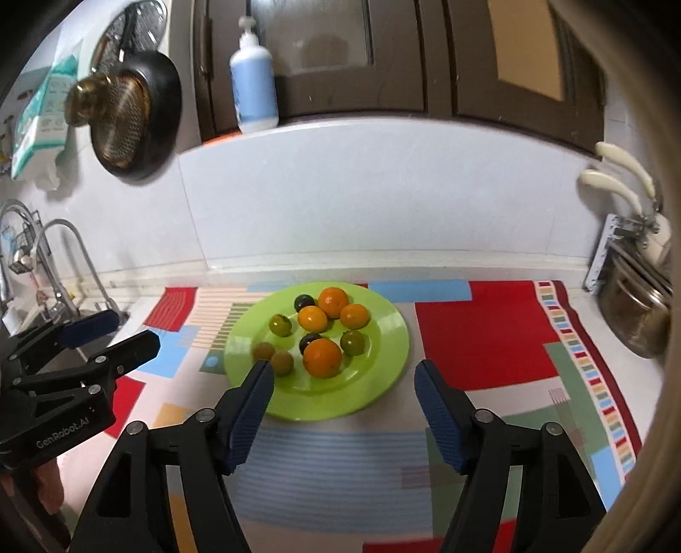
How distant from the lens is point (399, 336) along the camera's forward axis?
0.293m

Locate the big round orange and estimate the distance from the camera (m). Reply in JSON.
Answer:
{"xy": [322, 358], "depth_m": 0.252}

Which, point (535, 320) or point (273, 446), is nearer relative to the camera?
point (273, 446)

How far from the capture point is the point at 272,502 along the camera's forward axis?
163mm

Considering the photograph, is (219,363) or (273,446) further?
(219,363)

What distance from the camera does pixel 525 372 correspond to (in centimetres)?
24.6

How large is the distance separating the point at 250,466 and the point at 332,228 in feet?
1.020

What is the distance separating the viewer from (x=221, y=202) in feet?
1.119

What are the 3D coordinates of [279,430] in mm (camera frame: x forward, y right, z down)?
(223, -63, 133)

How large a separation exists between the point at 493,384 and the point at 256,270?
365 mm

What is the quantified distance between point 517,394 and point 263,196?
1.329 ft

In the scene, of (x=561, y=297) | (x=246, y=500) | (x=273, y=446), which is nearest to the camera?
(x=246, y=500)

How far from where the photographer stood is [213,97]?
0.295m

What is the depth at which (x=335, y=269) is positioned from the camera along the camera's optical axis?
1.258 feet

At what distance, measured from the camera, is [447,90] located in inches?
11.02

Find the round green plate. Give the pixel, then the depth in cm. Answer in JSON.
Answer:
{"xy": [383, 340], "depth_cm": 29.6}

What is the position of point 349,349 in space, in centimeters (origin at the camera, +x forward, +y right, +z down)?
(28.5, 0.5, 6.3)

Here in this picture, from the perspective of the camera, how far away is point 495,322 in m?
0.315

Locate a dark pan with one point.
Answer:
(136, 115)

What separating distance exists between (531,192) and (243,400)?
425 mm

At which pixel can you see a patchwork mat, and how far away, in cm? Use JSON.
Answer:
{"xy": [490, 336], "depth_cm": 29.9}
